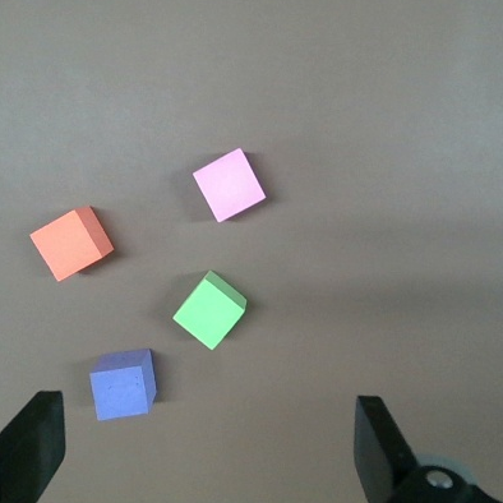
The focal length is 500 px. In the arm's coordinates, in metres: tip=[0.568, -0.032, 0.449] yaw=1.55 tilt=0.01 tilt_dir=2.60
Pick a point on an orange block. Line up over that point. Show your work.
Orange block: at (74, 241)
Spot straight below the gripper: (232, 254)
Gap right in the picture ≈ -0.177 m
Gap up in the picture ≈ 0.024 m
Picture right, in the arm's axes = (cos(yaw), sin(yaw)) = (cos(1.55), sin(1.55)) = (0.021, 1.000)
Picture up, in the arm's axes = (-sin(yaw), cos(yaw)) = (-1.000, 0.021)
Move = gap right × picture right + gap up × picture up = -0.177 × (0.021, 1.000) + 0.024 × (-1.000, 0.021) = (-0.028, -0.176) m
New position = tip + move = (0.568, -0.032) + (-0.028, -0.176) = (0.540, -0.208) m
Length of the move = √((-0.028)² + (-0.176)²) = 0.178 m
Lined up before moving (within 0.02 m)? 0.178 ≥ 0.02, so no
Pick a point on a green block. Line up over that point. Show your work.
Green block: at (213, 308)
Spot straight below the gripper: (232, 254)
Gap right in the picture ≈ -0.021 m
Gap up in the picture ≈ -0.054 m
Picture right, in the arm's axes = (cos(yaw), sin(yaw)) = (cos(1.55), sin(1.55)) = (0.021, 1.000)
Picture up, in the arm's axes = (-sin(yaw), cos(yaw)) = (-1.000, 0.021)
Move = gap right × picture right + gap up × picture up = -0.021 × (0.021, 1.000) + (-0.054) × (-1.000, 0.021) = (0.054, -0.022) m
New position = tip + move = (0.568, -0.032) + (0.054, -0.022) = (0.622, -0.054) m
Length of the move = √(0.054² + (-0.022)²) = 0.058 m
Lined up before moving (within 0.02 m)? 0.058 ≥ 0.02, so no
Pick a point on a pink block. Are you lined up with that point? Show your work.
Pink block: at (227, 180)
Spot straight below the gripper: (232, 254)
Gap right in the picture ≈ -0.002 m
Gap up in the picture ≈ 0.090 m
Picture right, in the arm's axes = (cos(yaw), sin(yaw)) = (cos(1.55), sin(1.55)) = (0.021, 1.000)
Picture up, in the arm's axes = (-sin(yaw), cos(yaw)) = (-1.000, 0.021)
Move = gap right × picture right + gap up × picture up = -0.002 × (0.021, 1.000) + 0.090 × (-1.000, 0.021) = (-0.090, 0.000) m
New position = tip + move = (0.568, -0.032) + (-0.090, 0.000) = (0.478, -0.032) m
Length of the move = √((-0.090)² + 0.000²) = 0.090 m
Lined up (within 0.02 m)? 0.090 ≥ 0.02, so no
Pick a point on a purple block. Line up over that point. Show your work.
Purple block: at (123, 375)
Spot straight below the gripper: (232, 254)
Gap right in the picture ≈ -0.129 m
Gap up in the picture ≈ -0.135 m
Picture right, in the arm's axes = (cos(yaw), sin(yaw)) = (cos(1.55), sin(1.55)) = (0.021, 1.000)
Picture up, in the arm's axes = (-sin(yaw), cos(yaw)) = (-1.000, 0.021)
Move = gap right × picture right + gap up × picture up = -0.129 × (0.021, 1.000) + (-0.135) × (-1.000, 0.021) = (0.132, -0.132) m
New position = tip + move = (0.568, -0.032) + (0.132, -0.132) = (0.700, -0.164) m
Length of the move = √(0.132² + (-0.132)²) = 0.187 m
Lined up before moving (within 0.02 m)? 0.187 ≥ 0.02, so no
